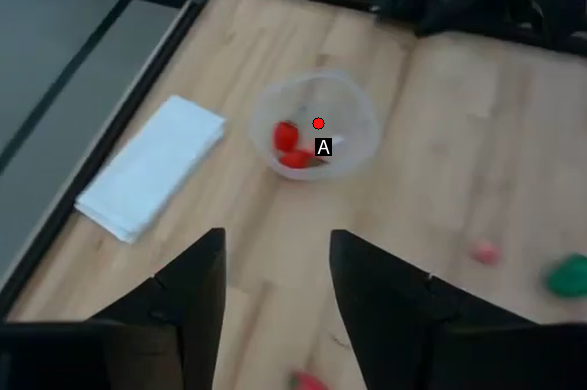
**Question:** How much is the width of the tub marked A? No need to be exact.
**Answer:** Width-wise, the tub marked A comes in at 19 centimeters.

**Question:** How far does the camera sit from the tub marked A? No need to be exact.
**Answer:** The range from the camera to the tub marked A is 58 centimeters.

